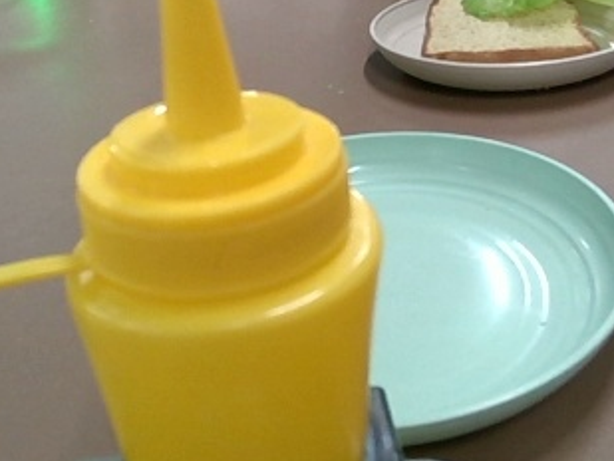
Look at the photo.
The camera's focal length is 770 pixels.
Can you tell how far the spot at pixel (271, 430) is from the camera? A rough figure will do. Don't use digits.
ninety-seven millimetres

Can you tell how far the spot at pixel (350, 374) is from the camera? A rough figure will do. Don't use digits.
one hundred two millimetres

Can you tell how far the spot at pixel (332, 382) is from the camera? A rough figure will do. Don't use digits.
ninety-nine millimetres

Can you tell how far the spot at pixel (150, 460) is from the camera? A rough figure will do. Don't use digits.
one hundred two millimetres

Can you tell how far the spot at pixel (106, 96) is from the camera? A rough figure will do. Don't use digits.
five hundred fifty-eight millimetres

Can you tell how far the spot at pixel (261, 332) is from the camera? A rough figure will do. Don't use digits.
eighty-eight millimetres

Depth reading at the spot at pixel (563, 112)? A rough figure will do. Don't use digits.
four hundred forty-eight millimetres

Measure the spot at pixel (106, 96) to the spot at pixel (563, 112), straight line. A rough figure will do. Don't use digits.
three hundred nineteen millimetres

